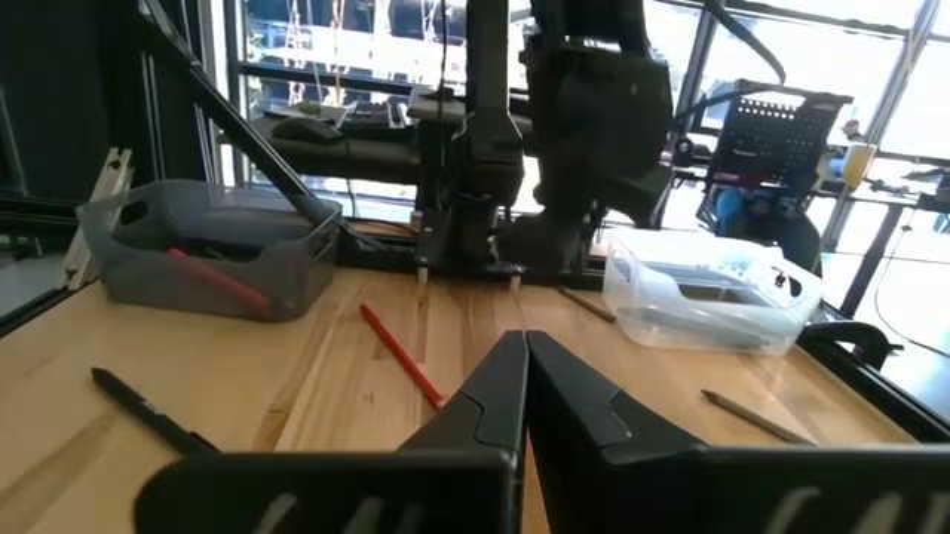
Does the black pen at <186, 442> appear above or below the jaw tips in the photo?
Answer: Below
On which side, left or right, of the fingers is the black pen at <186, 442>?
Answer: Left
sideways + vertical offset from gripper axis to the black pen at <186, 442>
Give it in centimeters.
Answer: Left: 18.7 centimeters; down: 14.0 centimeters
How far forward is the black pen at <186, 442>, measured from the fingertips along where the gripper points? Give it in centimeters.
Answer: About 13.1 centimeters
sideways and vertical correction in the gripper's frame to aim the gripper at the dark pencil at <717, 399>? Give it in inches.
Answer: Right: 7.4 inches; down: 7.5 inches
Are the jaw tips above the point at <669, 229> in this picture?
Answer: No
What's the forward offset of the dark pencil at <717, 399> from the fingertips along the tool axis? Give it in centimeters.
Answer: About 24.4 centimeters
